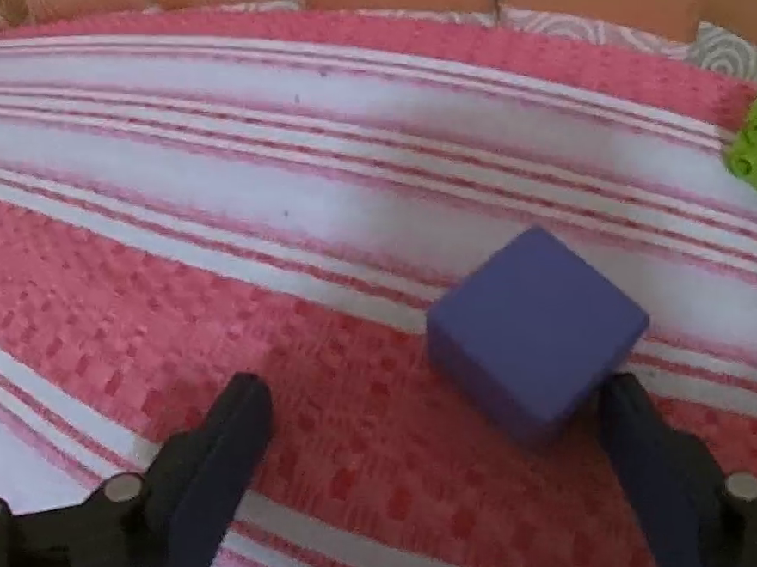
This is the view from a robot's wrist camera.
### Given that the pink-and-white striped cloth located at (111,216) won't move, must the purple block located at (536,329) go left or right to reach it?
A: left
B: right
A: left

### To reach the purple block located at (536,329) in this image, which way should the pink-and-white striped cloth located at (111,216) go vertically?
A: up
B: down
B: down

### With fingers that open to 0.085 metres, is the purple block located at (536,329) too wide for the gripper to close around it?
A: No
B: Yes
A: No

